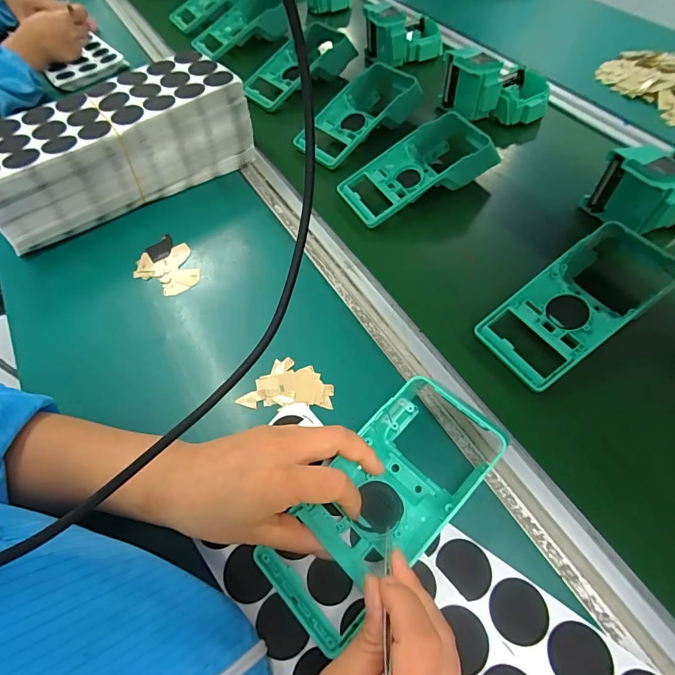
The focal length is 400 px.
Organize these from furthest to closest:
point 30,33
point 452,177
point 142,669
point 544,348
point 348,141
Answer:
1. point 30,33
2. point 348,141
3. point 452,177
4. point 544,348
5. point 142,669

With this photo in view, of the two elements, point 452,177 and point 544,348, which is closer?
point 544,348

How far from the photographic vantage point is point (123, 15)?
0.832 meters

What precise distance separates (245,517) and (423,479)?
13.6 cm

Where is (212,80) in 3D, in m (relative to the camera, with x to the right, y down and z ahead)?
(-0.146, -0.301, 0.471)

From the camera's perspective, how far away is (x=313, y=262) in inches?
17.40

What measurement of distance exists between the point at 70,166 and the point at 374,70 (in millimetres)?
415

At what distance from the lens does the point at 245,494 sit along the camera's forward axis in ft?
0.771

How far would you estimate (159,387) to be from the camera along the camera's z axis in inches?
14.74

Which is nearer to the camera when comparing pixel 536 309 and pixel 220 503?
pixel 220 503

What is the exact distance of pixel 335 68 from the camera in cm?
64.0

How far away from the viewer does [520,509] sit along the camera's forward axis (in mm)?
299

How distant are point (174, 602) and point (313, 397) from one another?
0.177m

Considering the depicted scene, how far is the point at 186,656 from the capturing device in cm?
19.7

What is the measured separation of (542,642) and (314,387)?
22.9 centimetres

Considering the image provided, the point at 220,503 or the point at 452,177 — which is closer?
the point at 220,503

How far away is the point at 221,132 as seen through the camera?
495 millimetres

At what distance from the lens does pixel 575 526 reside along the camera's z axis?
293 mm

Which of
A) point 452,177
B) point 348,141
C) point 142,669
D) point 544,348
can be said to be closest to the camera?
point 142,669

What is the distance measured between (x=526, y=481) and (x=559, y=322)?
15.3cm

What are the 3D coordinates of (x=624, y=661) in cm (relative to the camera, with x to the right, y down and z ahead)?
(16.7, 18.8, 23.4)

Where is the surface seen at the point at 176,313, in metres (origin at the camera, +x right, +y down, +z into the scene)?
(-0.164, -0.025, 0.411)

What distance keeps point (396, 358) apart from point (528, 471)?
0.455 ft
